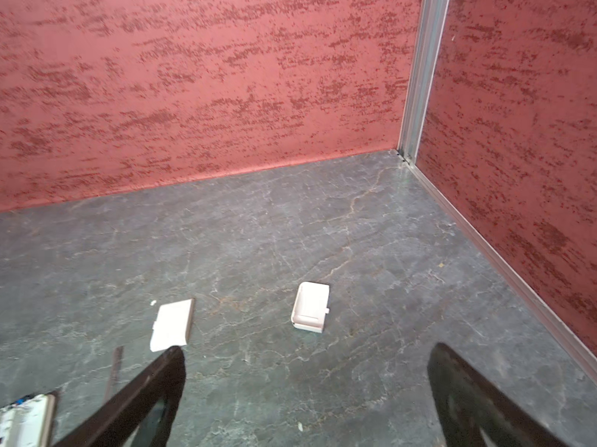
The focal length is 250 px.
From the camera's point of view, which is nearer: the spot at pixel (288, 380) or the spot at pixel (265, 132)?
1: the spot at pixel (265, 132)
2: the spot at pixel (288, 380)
2

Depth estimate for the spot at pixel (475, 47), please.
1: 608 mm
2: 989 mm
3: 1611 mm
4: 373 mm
4

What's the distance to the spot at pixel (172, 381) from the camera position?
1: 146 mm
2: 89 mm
2

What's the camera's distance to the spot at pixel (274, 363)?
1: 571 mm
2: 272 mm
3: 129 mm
2

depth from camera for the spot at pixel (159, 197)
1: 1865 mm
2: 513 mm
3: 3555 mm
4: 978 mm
2

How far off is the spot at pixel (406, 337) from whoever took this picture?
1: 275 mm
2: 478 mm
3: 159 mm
1

